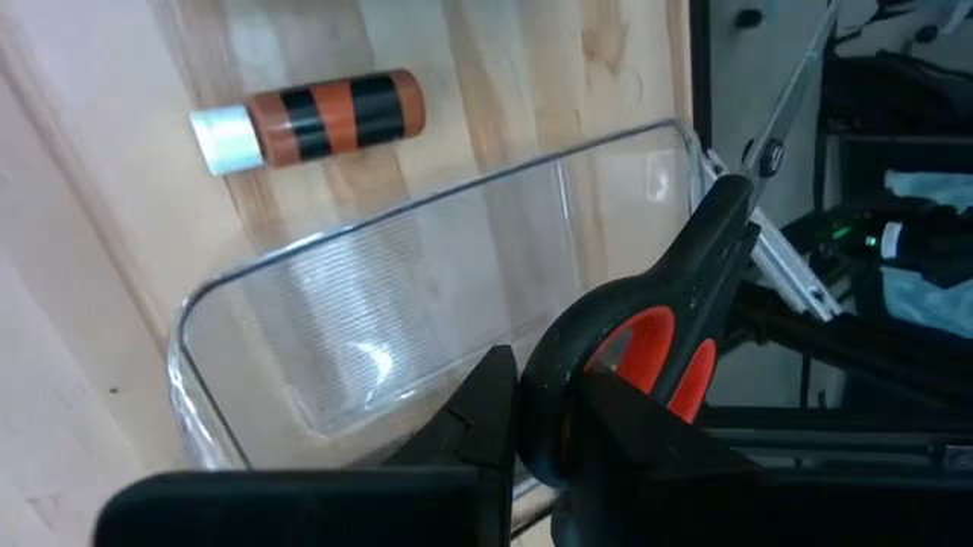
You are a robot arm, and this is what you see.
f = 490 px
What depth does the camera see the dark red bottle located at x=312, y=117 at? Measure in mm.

approximately 212 mm

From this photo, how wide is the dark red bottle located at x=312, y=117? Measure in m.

approximately 0.030 m

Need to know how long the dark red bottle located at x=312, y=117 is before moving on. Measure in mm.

approximately 98 mm

